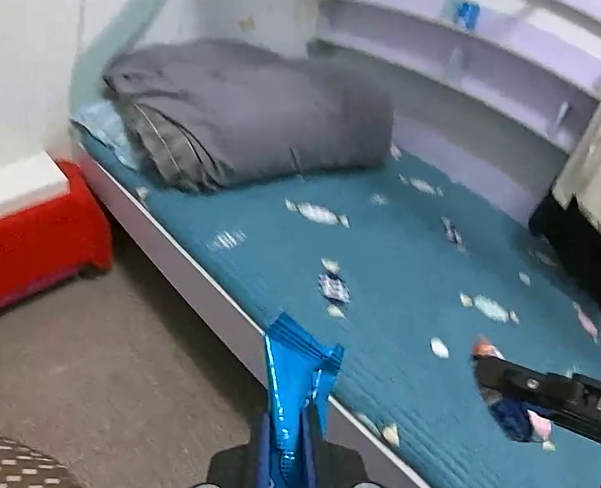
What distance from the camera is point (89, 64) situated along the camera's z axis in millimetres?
1122

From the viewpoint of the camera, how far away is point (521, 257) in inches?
45.75

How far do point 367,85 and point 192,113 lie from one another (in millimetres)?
661

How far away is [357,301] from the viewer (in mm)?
774

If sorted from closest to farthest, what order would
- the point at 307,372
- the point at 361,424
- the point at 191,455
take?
the point at 307,372, the point at 361,424, the point at 191,455

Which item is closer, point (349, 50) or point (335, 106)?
point (335, 106)

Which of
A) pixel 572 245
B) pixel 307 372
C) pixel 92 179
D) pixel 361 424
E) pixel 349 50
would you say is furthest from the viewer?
pixel 349 50

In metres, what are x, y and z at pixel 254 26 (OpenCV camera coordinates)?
(-0.185, -0.977, 1.511)

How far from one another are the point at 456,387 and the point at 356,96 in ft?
3.146

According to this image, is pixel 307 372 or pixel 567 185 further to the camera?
pixel 567 185

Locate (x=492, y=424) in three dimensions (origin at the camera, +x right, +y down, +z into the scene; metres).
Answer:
(0.354, 0.307, 0.581)

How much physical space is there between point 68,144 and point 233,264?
0.945 m

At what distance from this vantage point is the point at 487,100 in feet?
4.237

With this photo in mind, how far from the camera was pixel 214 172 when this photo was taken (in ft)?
3.085

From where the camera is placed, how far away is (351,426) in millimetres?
575

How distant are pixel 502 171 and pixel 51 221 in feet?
5.267

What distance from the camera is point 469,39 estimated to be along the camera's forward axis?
1.278 m

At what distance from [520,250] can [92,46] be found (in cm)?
163.6

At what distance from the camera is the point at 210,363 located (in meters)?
1.064

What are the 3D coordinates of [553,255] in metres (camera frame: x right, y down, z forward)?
(0.965, -0.002, 1.257)

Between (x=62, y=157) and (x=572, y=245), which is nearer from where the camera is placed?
(x=572, y=245)

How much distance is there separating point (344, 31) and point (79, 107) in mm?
1225

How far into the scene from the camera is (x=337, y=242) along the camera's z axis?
94.1 centimetres
